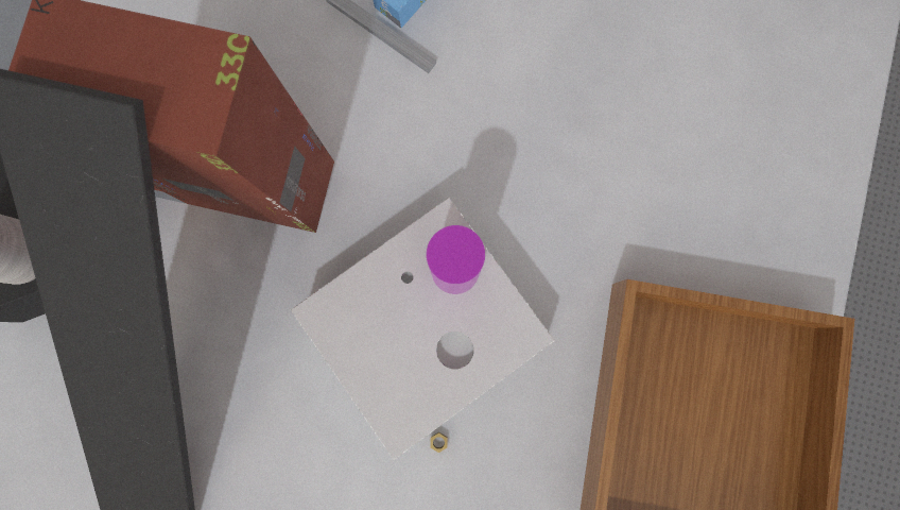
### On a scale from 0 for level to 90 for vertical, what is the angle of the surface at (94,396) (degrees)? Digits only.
42

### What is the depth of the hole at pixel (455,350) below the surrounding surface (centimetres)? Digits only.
0.9

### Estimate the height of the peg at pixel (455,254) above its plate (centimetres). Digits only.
6.6

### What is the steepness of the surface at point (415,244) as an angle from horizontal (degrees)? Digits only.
0

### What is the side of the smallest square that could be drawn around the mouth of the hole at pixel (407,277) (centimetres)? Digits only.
0.7

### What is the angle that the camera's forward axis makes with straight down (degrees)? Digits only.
8

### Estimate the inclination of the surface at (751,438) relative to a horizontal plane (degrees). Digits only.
0

